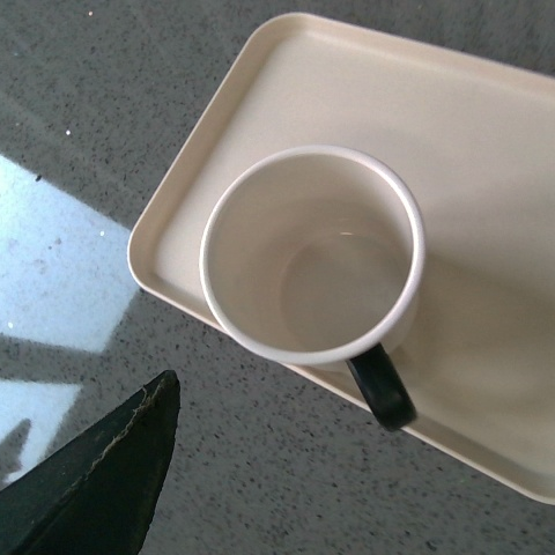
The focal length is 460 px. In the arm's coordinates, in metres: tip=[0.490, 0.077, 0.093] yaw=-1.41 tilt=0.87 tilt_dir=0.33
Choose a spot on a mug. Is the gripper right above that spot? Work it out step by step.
Mug: at (313, 253)
Where the gripper would land: (395, 412)
Offset right in the image ≈ -0.051 m
Offset up in the image ≈ 0.096 m
Image right, in the arm's axes = (cos(yaw), sin(yaw)) = (cos(-1.41), sin(-1.41)) = (0.160, -0.987)
Image up, in the arm's axes = (-sin(yaw), cos(yaw)) = (0.987, 0.160)
Move = offset right × image right + offset up × image up = -0.051 × (0.160, -0.987) + 0.096 × (0.987, 0.160) = (0.087, 0.066) m
Target = tip + move = (0.490, 0.077) + (0.087, 0.066) = (0.577, 0.143) m
Distance to move = √(0.087² + 0.066²) = 0.109 m
Lined up (within 0.02 m)? 0.109 ≥ 0.02, so no
